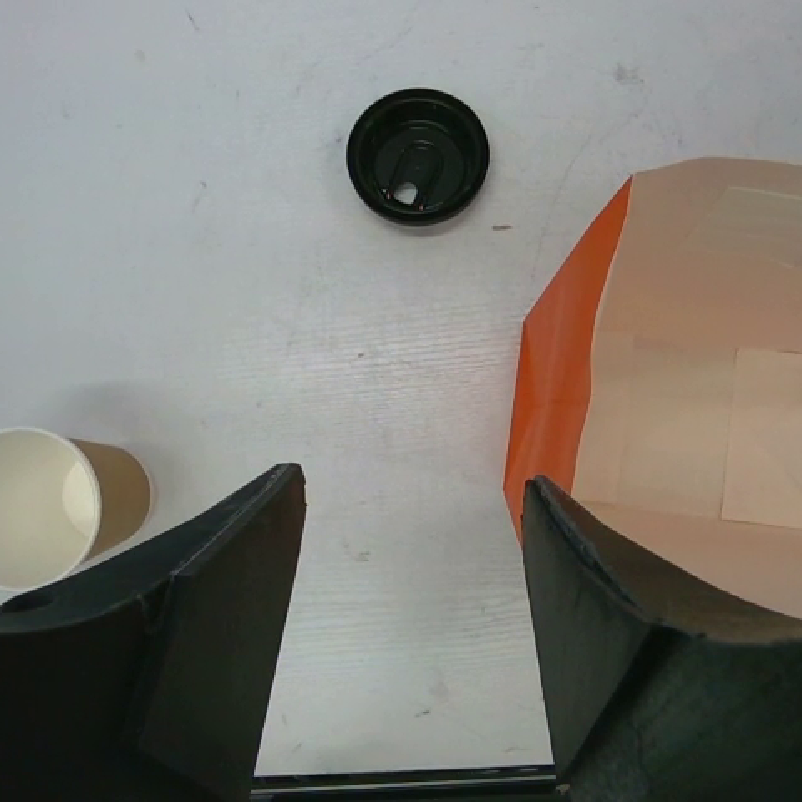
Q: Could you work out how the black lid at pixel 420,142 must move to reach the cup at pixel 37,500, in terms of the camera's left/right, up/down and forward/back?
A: 241 mm to the left / 231 mm down / 17 mm back.
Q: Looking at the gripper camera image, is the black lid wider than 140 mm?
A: No.
